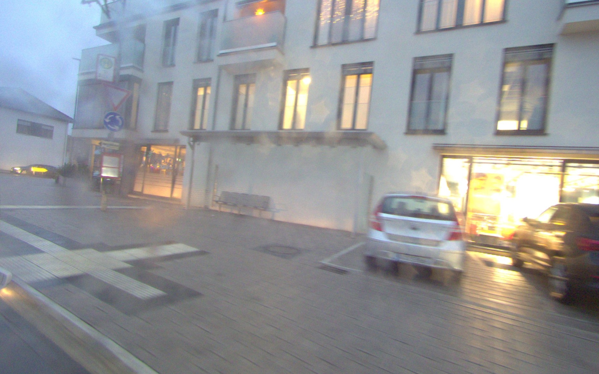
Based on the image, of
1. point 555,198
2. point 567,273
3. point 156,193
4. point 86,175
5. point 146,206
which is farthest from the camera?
point 86,175

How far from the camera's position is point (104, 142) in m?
18.7

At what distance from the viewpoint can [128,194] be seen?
53.7 ft

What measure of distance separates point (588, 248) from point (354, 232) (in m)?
6.80

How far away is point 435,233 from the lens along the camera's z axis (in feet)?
16.7

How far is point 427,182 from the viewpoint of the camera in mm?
9722

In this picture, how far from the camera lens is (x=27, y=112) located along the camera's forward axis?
127ft

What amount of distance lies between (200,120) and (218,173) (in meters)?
2.92

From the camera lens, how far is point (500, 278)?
233 inches

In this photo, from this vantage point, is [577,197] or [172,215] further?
[577,197]

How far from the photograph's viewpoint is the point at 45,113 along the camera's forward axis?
40159 mm

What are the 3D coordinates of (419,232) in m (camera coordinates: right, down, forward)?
(1.99, 0.60, 5.17)

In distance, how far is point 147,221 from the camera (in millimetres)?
8175

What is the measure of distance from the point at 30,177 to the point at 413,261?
3922 centimetres

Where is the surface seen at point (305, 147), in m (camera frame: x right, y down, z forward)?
(0.18, -1.75, 11.74)

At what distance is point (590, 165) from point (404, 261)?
6742 millimetres

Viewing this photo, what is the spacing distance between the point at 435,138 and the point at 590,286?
6286 mm

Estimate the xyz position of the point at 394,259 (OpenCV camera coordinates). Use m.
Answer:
(1.59, 1.05, 5.23)

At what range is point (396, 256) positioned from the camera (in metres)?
5.19

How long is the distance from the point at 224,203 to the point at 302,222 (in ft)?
12.5

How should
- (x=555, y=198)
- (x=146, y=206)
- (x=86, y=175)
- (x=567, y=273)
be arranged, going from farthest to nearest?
(x=86, y=175)
(x=146, y=206)
(x=555, y=198)
(x=567, y=273)

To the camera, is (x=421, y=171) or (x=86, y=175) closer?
(x=421, y=171)

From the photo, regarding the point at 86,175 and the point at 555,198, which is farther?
the point at 86,175
